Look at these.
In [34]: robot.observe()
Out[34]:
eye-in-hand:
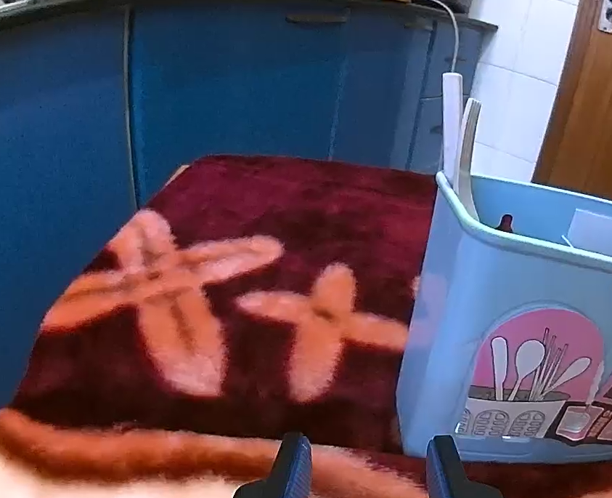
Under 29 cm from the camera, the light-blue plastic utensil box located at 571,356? yes
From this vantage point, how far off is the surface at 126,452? 16.8 cm
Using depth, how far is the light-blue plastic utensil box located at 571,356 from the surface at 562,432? 4.6 cm
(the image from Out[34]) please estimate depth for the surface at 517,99 135.9 cm
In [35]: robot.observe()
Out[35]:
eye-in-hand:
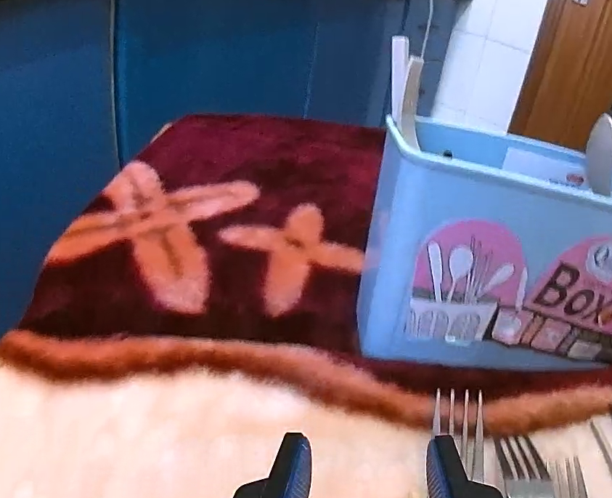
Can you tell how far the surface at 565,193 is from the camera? 16.3 cm
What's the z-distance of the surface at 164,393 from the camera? 19.1 cm
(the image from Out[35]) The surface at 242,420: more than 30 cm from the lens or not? no
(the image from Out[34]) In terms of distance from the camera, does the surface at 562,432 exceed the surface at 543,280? yes
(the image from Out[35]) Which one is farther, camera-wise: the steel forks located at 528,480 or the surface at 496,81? the surface at 496,81
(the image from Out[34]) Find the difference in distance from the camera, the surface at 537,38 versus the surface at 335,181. 81.8 cm
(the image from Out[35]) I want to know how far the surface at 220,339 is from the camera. 22.7 cm
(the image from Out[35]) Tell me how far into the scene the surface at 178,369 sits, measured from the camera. 20.3 cm
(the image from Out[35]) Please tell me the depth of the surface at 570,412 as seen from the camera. 19.5 cm
